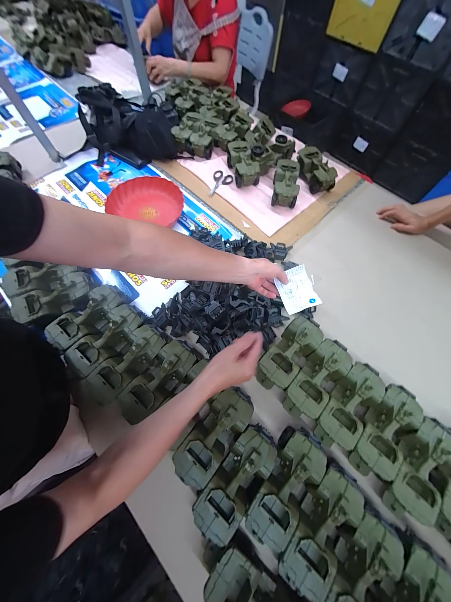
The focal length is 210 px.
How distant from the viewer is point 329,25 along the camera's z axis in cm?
147.5

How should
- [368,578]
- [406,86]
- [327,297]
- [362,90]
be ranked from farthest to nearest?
1. [362,90]
2. [406,86]
3. [327,297]
4. [368,578]

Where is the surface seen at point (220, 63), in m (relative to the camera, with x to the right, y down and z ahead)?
(-0.024, -1.149, 1.020)

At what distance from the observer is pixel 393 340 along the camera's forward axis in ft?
1.798

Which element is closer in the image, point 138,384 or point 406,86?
point 138,384

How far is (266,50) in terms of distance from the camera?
3.934 feet

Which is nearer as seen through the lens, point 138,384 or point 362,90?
point 138,384

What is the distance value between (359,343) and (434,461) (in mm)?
253

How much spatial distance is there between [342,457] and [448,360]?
1.176 ft

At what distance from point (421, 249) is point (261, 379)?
0.650m

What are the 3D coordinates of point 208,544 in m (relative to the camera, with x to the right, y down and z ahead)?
(-0.030, 0.430, 0.374)

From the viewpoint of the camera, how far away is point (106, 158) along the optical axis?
32.06 inches

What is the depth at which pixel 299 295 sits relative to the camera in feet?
1.536

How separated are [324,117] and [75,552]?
2905mm

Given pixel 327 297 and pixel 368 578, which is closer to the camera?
pixel 368 578

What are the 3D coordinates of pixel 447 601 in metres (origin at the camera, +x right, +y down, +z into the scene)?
(0.322, 0.436, 0.307)

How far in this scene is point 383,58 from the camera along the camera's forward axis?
54.12 inches

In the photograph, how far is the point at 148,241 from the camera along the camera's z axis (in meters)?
0.291

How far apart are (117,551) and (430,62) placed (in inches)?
110.16

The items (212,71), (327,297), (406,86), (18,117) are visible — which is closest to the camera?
(327,297)

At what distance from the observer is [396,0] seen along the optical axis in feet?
3.994

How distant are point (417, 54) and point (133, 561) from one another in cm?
278.9

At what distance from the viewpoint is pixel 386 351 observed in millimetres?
543
